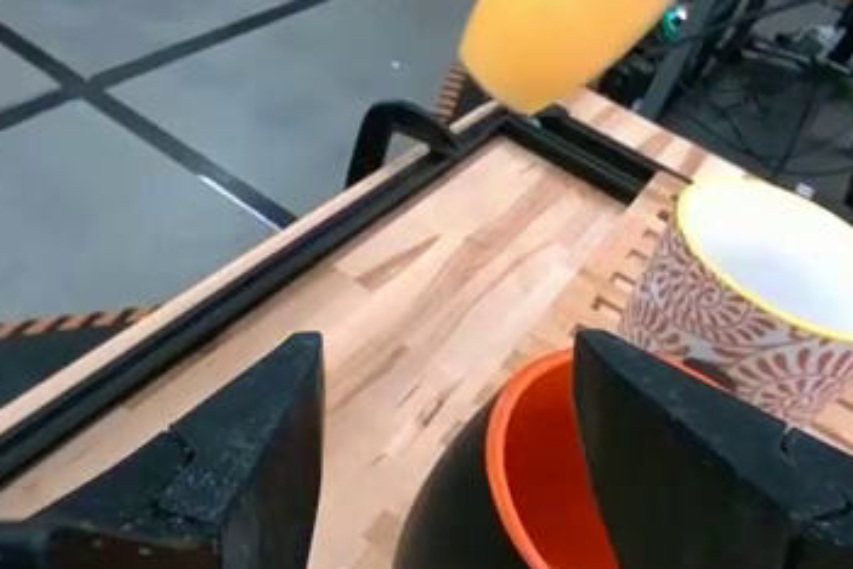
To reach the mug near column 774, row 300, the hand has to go right.
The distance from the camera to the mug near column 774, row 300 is two hundred fifty-nine millimetres.
